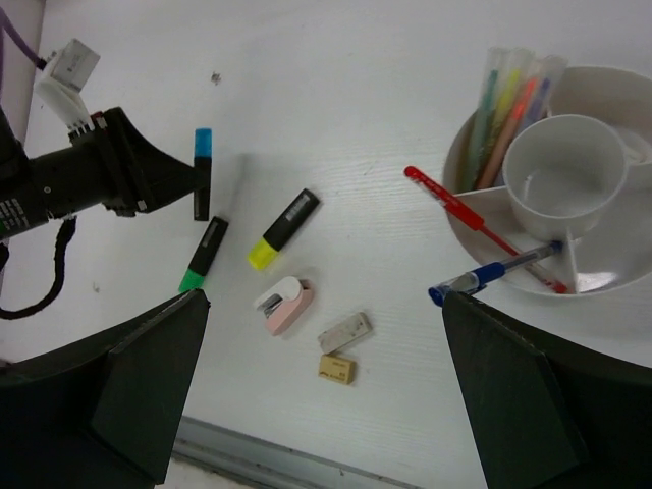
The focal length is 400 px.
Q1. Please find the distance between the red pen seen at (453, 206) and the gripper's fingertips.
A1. 15.4 centimeters

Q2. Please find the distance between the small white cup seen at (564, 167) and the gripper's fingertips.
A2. 25.4 centimeters

